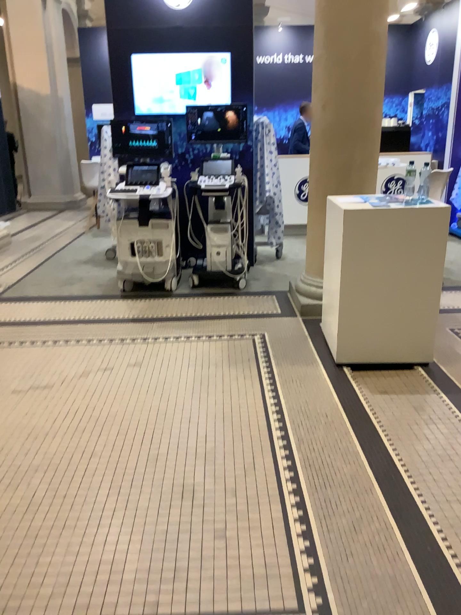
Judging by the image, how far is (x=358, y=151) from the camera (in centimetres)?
381

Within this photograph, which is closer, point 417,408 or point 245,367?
point 417,408

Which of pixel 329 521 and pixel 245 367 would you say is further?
pixel 245 367

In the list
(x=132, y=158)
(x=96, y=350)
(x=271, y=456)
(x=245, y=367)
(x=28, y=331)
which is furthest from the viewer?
(x=132, y=158)

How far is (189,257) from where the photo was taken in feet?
16.3

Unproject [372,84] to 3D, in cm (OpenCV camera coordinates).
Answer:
(102, -155, 367)

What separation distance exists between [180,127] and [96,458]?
332cm

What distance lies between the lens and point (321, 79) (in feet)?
12.4

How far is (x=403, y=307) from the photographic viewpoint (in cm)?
311

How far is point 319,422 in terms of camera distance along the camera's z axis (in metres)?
2.60

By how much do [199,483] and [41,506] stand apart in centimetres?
64

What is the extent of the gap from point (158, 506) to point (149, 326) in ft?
6.88

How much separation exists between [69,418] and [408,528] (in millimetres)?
1721

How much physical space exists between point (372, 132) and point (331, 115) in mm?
329

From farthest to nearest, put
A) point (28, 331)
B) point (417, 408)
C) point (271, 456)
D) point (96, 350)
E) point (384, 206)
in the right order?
point (28, 331)
point (96, 350)
point (384, 206)
point (417, 408)
point (271, 456)

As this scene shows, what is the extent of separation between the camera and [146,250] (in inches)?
191

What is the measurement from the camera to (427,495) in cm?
207

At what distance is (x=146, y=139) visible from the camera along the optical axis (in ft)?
15.4

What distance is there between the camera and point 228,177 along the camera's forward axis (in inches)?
186

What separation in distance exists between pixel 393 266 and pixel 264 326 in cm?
121

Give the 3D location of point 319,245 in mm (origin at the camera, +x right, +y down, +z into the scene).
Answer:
(725, -449, 4125)

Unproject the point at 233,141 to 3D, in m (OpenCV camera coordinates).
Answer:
(0.03, -1.53, 4.92)

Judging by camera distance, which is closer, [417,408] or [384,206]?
[417,408]
